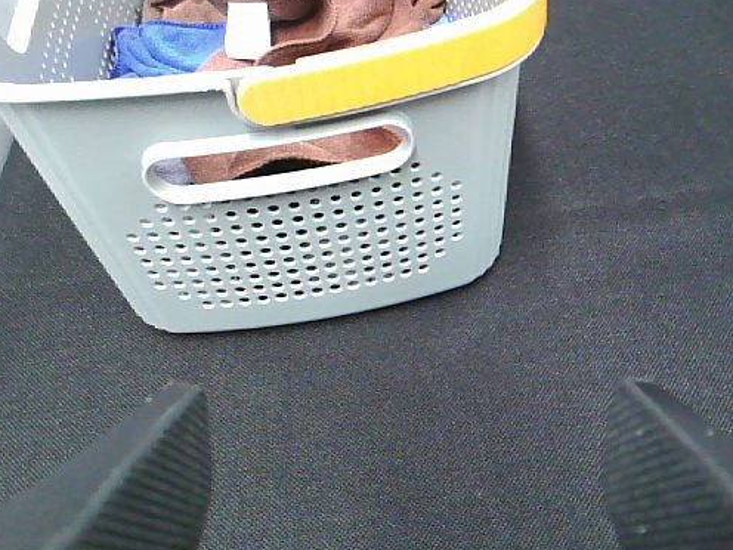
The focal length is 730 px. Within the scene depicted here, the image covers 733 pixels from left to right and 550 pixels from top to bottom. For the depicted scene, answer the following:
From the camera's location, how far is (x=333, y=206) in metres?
0.363

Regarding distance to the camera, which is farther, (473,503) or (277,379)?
(277,379)

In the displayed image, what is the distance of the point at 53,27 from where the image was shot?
1.411 feet

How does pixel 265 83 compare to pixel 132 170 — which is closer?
pixel 265 83

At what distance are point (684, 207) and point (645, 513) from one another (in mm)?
411

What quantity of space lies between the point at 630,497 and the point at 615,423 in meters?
0.011

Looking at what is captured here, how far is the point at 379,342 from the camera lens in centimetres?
43.1

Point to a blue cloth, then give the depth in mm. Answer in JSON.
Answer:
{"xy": [158, 49], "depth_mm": 498}

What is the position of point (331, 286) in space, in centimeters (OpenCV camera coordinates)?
(-2.0, 0.6, 41.4)

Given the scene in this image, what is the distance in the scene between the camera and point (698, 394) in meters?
0.390

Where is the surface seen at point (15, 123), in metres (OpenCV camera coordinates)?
(-0.146, -0.063, 0.313)

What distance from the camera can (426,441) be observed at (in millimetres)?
390

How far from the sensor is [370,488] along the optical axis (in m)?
0.377

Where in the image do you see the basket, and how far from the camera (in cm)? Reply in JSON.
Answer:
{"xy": [319, 246], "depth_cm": 38.6}

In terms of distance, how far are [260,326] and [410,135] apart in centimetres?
16.4

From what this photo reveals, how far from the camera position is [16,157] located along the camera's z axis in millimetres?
573

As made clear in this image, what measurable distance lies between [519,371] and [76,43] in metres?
0.336

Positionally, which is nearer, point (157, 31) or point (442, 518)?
point (442, 518)

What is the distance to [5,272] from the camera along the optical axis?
498mm
